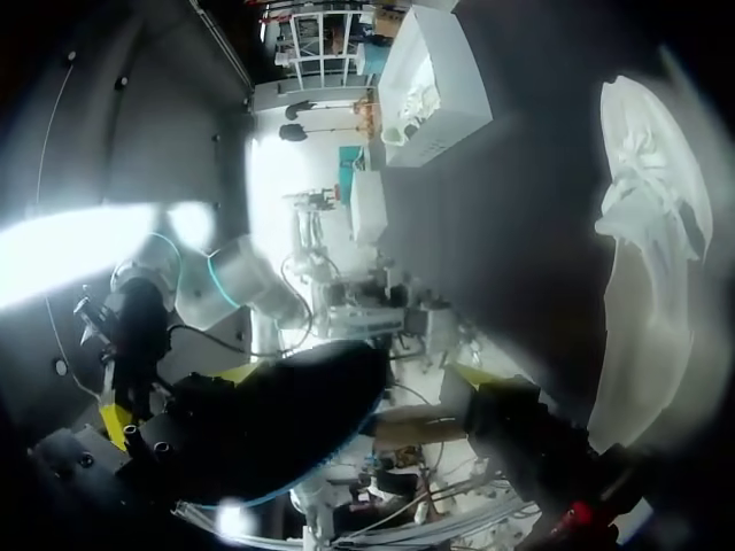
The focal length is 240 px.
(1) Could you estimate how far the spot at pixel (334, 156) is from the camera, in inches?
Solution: 165.3 inches
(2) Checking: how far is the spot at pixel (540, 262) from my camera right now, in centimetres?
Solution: 26.2 centimetres
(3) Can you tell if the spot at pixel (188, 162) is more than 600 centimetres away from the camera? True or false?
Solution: false
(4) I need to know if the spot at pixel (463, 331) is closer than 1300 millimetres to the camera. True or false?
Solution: false
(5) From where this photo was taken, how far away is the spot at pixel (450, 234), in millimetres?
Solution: 533 millimetres
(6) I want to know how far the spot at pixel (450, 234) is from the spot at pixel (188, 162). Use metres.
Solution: 3.885 metres
